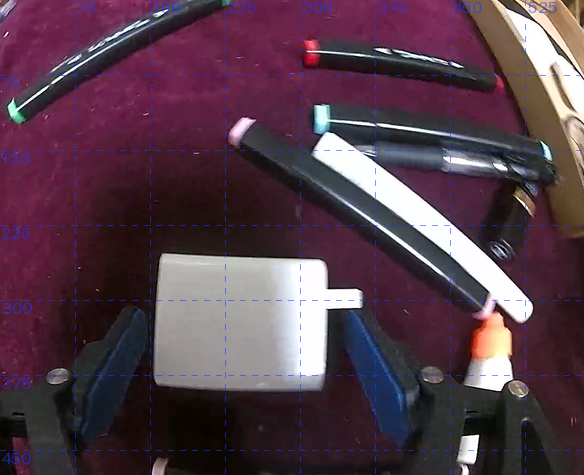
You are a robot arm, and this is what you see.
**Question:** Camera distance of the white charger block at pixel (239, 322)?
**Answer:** 10.2 cm

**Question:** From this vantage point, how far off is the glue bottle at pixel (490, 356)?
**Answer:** 12.6 cm

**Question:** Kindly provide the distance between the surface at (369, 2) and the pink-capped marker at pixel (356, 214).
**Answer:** 17.6 cm

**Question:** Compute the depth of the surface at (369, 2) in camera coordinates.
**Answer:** 19.2 cm

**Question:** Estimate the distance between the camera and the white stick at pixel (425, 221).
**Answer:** 13.8 cm

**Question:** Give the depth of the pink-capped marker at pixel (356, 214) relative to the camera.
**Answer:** 13.3 cm

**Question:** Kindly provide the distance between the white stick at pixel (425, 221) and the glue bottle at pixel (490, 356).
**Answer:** 7.3 cm

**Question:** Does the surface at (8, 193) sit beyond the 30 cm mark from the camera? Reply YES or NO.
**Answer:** NO

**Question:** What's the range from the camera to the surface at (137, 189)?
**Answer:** 13.2 cm

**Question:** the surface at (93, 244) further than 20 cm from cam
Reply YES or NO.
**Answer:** NO

